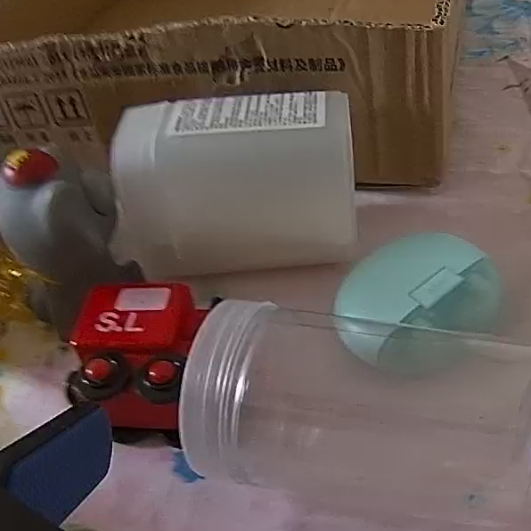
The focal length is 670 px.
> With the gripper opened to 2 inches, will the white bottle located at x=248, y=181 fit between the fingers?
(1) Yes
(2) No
2
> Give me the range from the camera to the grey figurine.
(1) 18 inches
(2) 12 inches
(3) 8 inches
3
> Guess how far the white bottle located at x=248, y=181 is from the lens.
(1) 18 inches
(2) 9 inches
2
